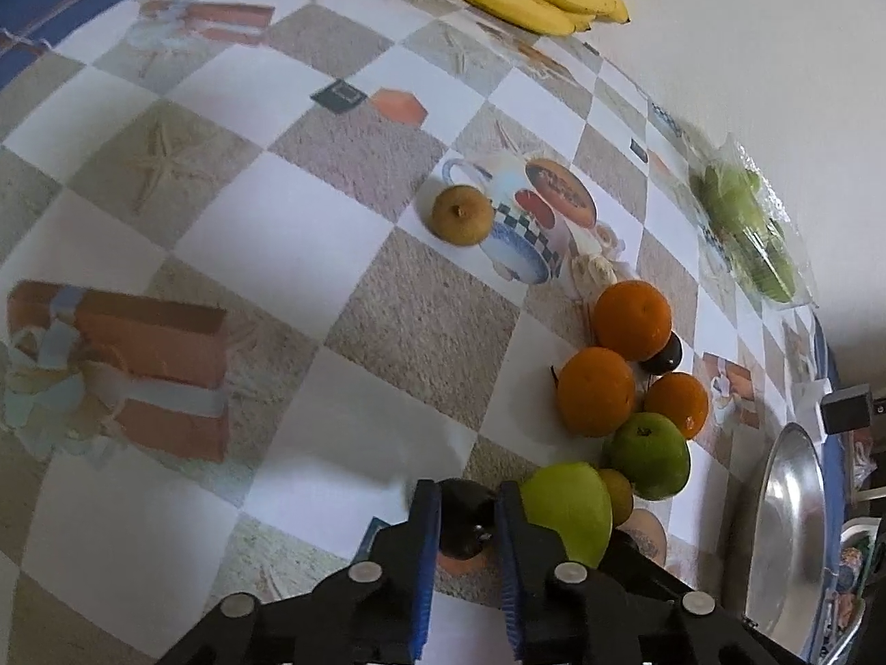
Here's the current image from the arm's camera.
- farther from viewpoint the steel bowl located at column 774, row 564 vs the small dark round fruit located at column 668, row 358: the steel bowl
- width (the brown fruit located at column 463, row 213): 1 inch
